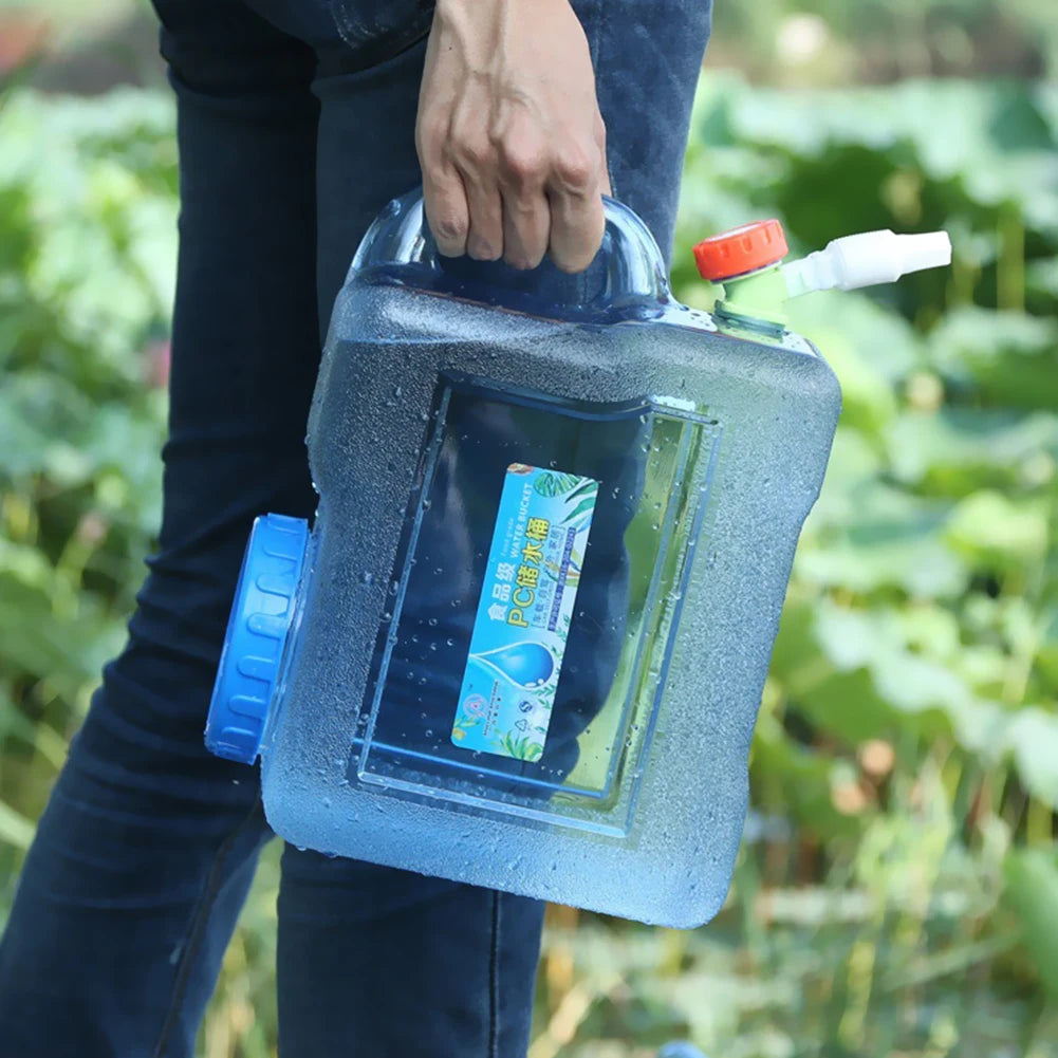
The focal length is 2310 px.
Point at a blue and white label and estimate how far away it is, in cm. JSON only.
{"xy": [523, 612], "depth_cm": 119.7}
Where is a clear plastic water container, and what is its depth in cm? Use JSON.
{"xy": [530, 572], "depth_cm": 119.5}
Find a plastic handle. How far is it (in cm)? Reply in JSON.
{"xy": [512, 285], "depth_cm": 120.2}
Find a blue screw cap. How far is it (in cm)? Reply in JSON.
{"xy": [256, 637], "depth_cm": 119.8}
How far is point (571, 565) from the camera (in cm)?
119.7
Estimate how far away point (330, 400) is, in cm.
119.7
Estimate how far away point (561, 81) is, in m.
1.073
